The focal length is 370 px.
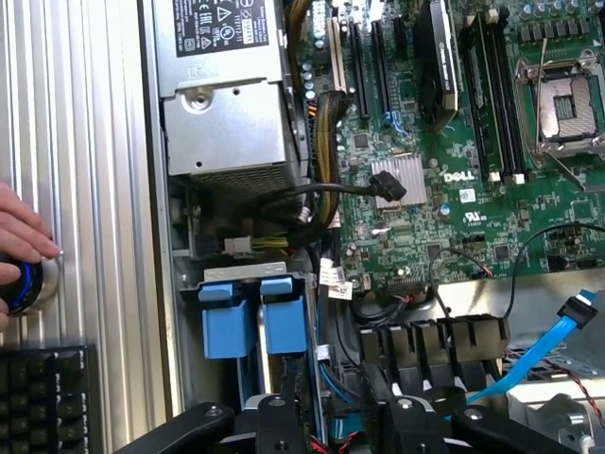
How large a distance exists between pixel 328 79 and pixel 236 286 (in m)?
0.23

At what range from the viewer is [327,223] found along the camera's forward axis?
26.9 centimetres

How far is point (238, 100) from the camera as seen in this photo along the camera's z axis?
7.77 inches

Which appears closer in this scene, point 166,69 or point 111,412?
point 166,69

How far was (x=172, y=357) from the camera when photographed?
18.4 cm

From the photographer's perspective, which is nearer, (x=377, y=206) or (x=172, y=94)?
(x=172, y=94)

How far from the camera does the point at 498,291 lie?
339 millimetres

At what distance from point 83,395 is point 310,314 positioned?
0.27 metres

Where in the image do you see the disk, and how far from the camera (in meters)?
(225, 331), 0.197 meters

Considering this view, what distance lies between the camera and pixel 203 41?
0.20 meters

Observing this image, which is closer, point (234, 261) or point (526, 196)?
point (234, 261)

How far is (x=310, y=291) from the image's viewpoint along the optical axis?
20.5 centimetres

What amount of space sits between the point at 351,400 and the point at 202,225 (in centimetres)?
14.3

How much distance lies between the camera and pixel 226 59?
19.8 cm

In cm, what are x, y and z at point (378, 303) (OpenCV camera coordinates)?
(6.9, 6.4, 33.3)

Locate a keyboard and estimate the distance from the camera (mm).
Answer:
[47,398], 327 mm

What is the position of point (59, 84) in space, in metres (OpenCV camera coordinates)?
(-0.257, -0.155, 0.389)

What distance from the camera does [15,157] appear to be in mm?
385
